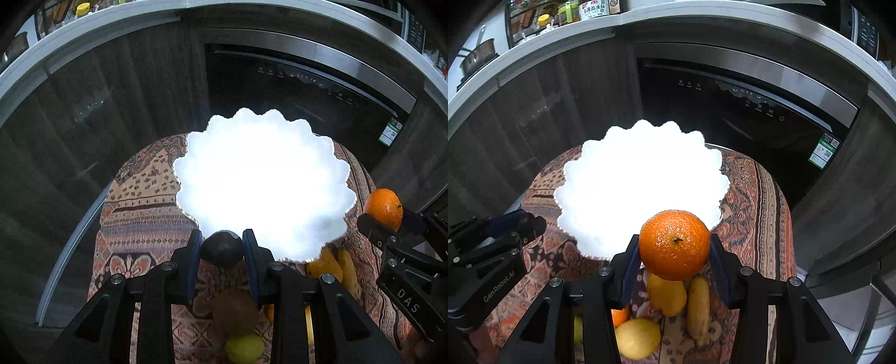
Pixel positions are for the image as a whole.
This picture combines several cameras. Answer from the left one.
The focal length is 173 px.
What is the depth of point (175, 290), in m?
0.063
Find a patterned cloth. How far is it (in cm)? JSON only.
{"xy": [139, 202], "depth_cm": 28.5}
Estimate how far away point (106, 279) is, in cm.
20.7
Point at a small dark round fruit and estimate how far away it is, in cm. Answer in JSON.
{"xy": [222, 248], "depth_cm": 10.3}
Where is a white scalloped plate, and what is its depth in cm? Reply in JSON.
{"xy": [263, 179], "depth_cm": 29.8}
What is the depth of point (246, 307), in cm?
16.4
